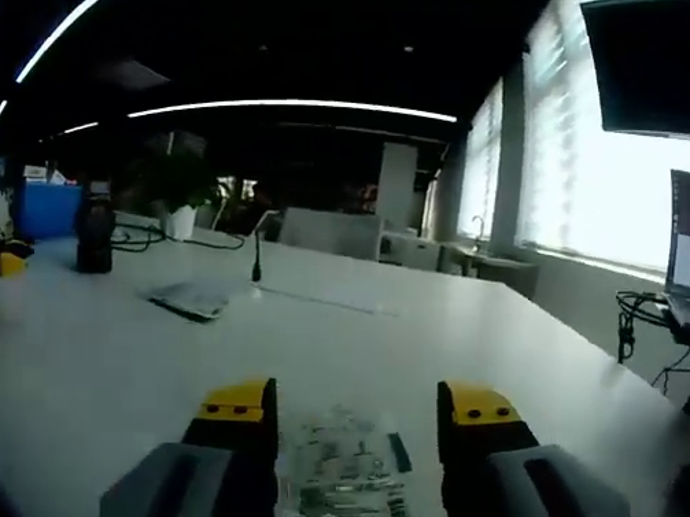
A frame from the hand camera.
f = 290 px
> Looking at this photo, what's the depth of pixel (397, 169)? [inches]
Somewhere near 206.9 inches.
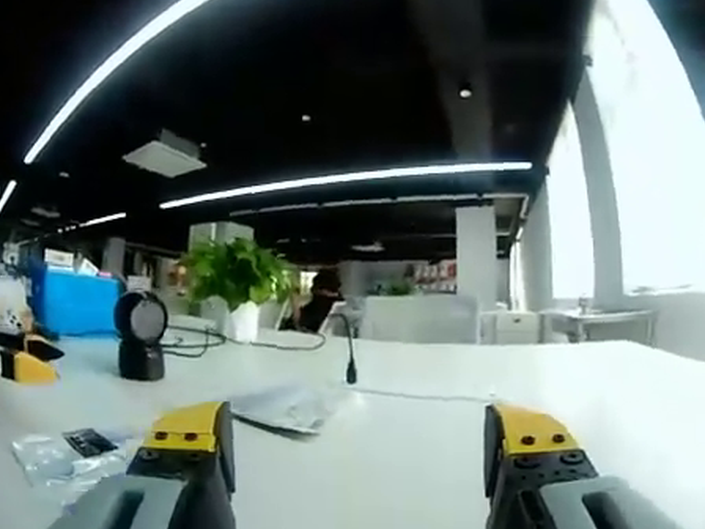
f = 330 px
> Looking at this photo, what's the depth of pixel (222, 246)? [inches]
Somewhere near 37.1 inches.
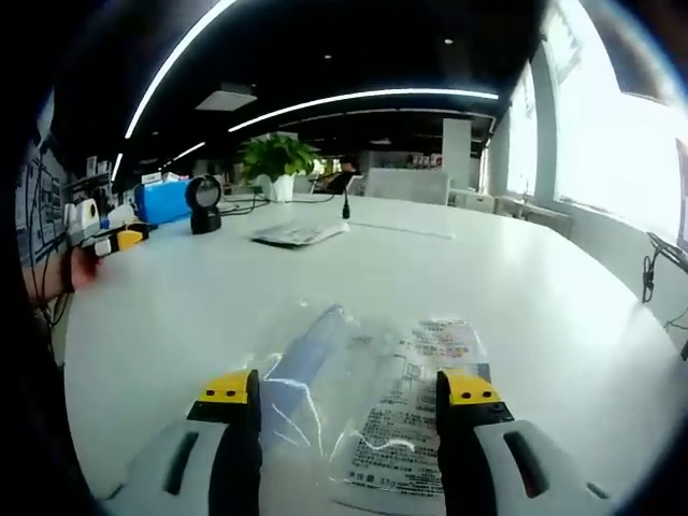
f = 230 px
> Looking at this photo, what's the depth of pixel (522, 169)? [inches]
Somewhere near 88.4 inches.
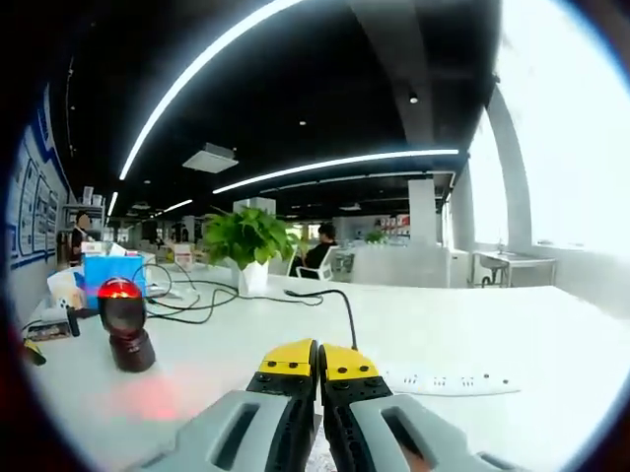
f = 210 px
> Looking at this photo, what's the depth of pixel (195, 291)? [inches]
Somewhere near 26.4 inches.
